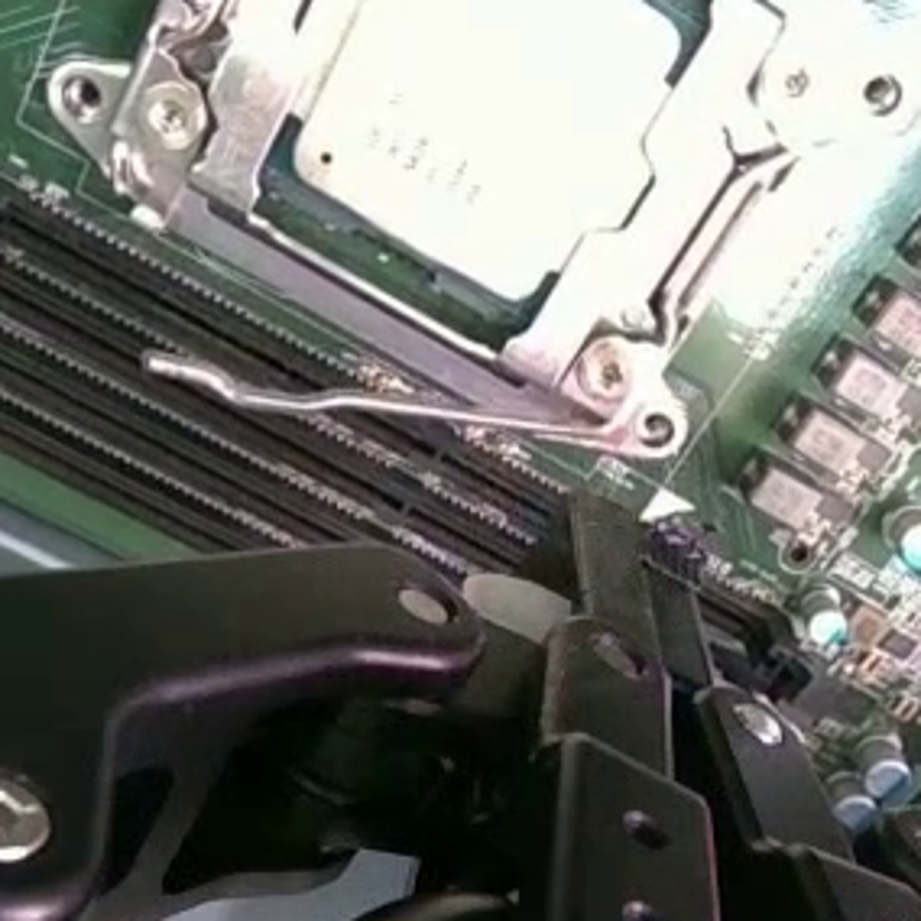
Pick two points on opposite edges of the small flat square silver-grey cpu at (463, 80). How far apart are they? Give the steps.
True span ≈ 4.3 cm
Edges: (357, 20), (641, 182)
Apparent span = √((641 − 357)² + (182 − 20)²) = 327 px
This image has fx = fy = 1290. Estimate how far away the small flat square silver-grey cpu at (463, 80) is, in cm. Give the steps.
Depth = focal length × true span ÷ apparent span = 1290 × 4.3 ÷ 327 = 17.0 cm
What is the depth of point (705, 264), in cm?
18.1
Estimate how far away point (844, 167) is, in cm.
18.0
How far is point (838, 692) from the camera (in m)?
0.222
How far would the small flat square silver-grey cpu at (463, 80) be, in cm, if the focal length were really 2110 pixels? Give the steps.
Depth = focal length × true span ÷ apparent span = 2110 × 4.3 ÷ 327 = 27.7 cm
